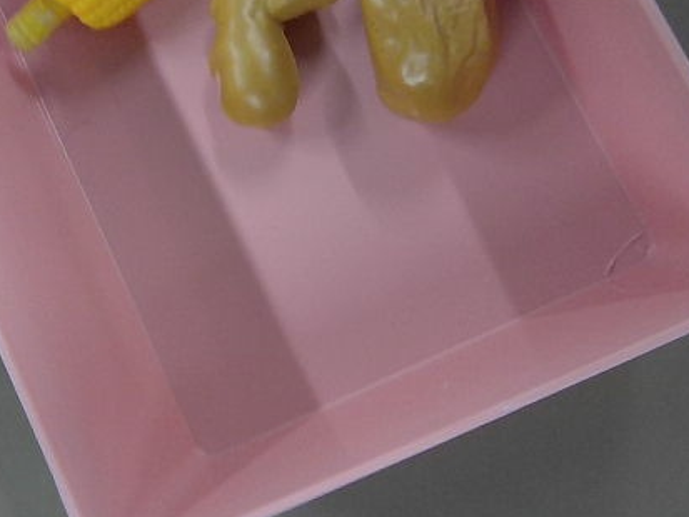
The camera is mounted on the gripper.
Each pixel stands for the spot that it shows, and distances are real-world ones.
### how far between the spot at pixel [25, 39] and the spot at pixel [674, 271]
Roughly 29.1 centimeters in a straight line.

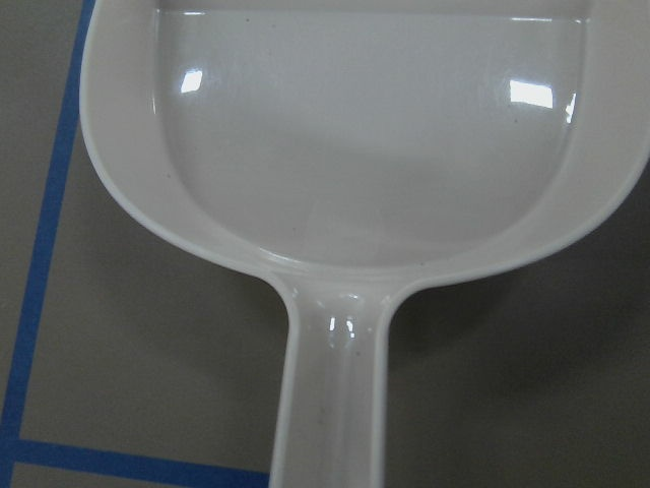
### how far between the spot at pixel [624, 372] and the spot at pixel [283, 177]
Roughly 16.9 centimeters in a straight line.

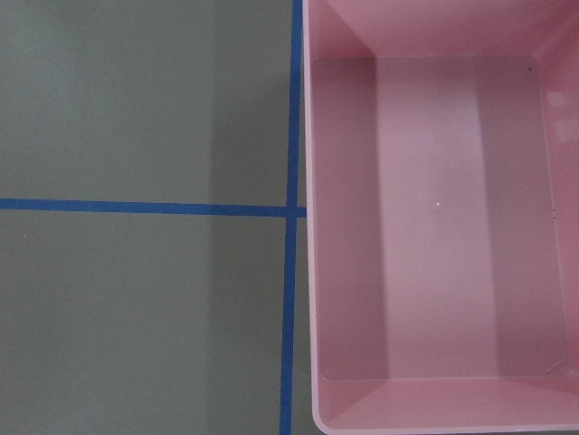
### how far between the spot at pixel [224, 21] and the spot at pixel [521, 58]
Roughly 29.2 centimeters in a straight line.

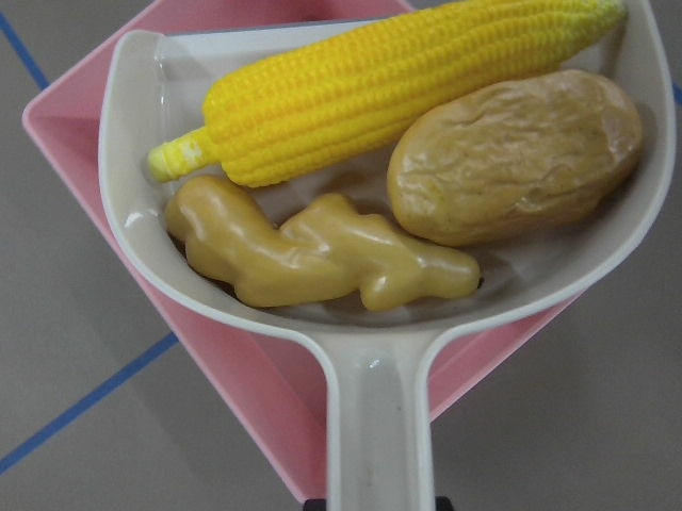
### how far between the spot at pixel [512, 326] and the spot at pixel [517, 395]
Roughly 7.6 centimeters in a straight line.

